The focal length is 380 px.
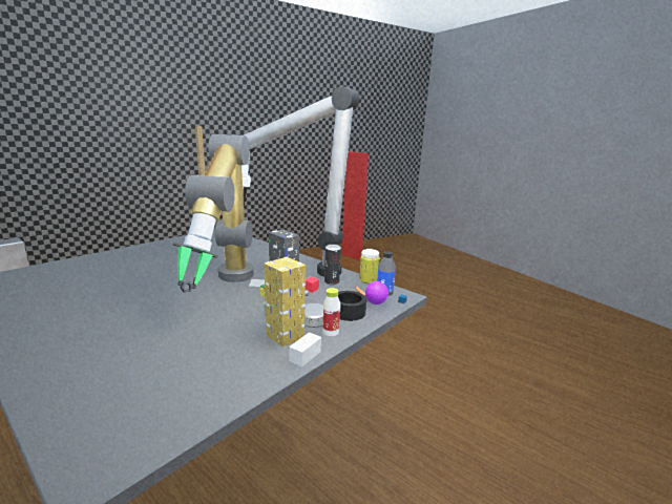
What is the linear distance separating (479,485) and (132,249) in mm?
1760

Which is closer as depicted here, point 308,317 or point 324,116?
point 308,317

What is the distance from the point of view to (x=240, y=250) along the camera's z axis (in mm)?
1301

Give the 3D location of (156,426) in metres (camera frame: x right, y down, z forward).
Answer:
(-0.323, 0.316, 0.680)

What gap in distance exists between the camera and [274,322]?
93.9 centimetres

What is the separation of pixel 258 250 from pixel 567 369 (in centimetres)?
208.7

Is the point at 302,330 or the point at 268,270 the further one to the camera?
the point at 302,330

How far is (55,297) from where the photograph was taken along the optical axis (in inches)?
45.00

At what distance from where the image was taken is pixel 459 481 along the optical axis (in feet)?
5.218

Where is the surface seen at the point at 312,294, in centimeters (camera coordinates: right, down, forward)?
(-7.7, 13.9, 123.3)

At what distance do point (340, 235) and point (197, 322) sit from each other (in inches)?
22.85

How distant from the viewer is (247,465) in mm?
1624

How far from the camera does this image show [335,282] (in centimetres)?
130.8

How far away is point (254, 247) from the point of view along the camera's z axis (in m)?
1.675

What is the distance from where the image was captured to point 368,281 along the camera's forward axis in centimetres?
132.5

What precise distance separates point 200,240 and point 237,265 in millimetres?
346

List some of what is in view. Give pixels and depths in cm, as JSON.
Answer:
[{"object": "ball", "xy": [376, 293], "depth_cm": 114.1}, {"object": "bottle", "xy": [331, 313], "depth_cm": 97.2}, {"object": "jar", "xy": [369, 266], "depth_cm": 130.7}, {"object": "can", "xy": [332, 265], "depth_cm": 128.4}]

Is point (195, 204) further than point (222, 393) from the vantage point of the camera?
Yes
